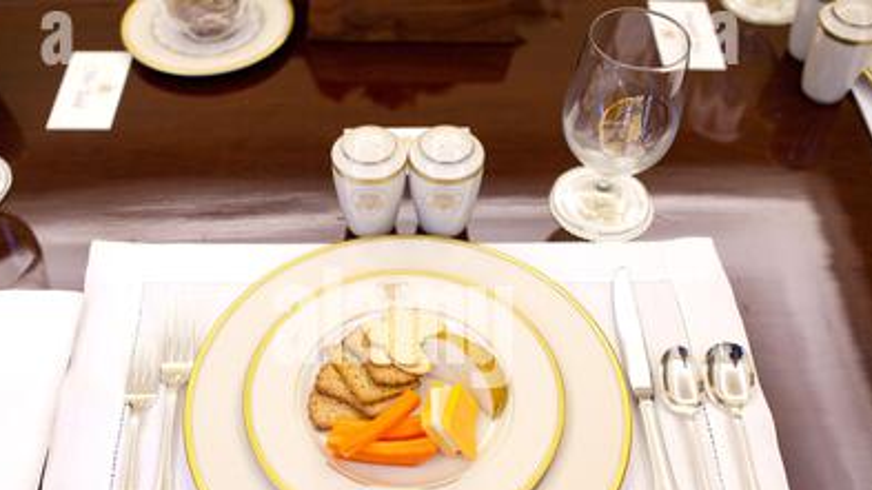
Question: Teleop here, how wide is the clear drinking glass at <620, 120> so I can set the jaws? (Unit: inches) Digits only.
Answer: 3.5

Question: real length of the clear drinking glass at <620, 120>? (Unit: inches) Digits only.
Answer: 7.2

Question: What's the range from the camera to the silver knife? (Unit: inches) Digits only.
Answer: 36.1

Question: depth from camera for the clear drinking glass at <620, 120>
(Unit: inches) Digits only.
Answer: 40.8

